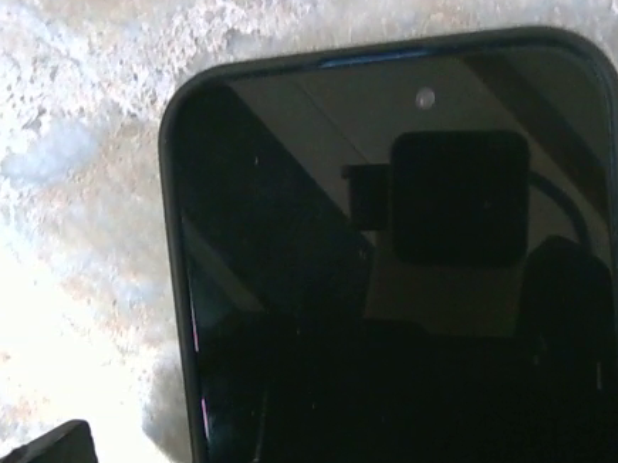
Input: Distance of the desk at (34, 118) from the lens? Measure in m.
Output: Its depth is about 0.111 metres.
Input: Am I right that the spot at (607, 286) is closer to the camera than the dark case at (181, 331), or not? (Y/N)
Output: Y
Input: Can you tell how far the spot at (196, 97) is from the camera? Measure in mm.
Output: About 99 millimetres.
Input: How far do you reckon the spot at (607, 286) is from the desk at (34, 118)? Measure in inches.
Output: Roughly 4.2 inches in a straight line.
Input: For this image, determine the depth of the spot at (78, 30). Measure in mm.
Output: It's about 109 millimetres away.
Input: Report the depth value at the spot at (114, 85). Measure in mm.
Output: About 108 millimetres.
